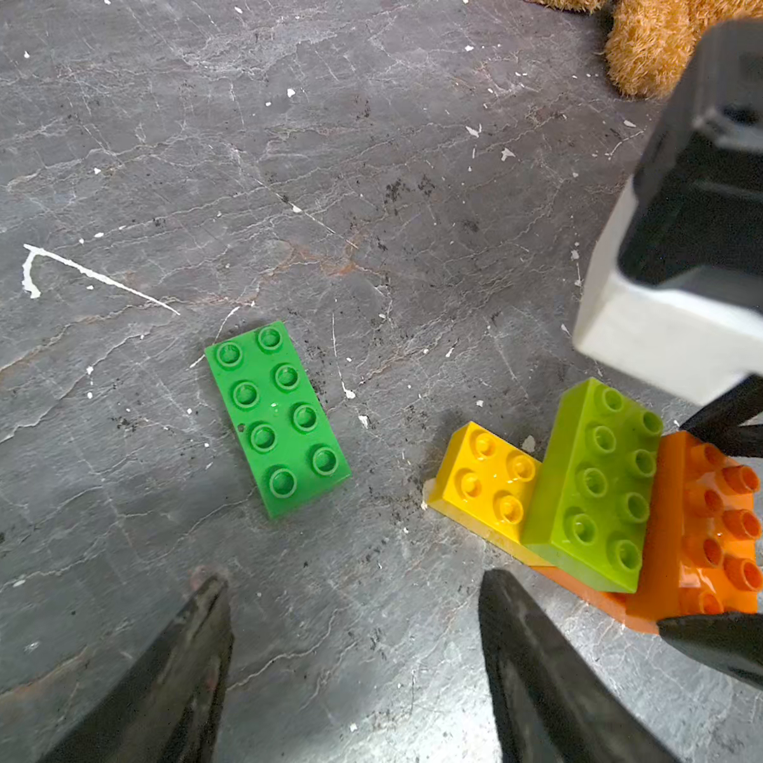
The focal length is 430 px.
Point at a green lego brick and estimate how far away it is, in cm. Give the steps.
Pixel: (281, 427)
Endpoints: (245, 333), (312, 499)
Apparent span = sqrt((312 - 245)^2 + (499 - 333)^2) = 179 px
True span ≈ 6.4 cm
Distance from the camera = focal length * true span / apparent span = 430 * 6.4 / 179 = 15.4 cm
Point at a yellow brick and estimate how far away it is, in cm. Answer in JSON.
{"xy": [481, 491], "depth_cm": 15.7}
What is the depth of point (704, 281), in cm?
6.9
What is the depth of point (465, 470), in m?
0.161
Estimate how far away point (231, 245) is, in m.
0.202
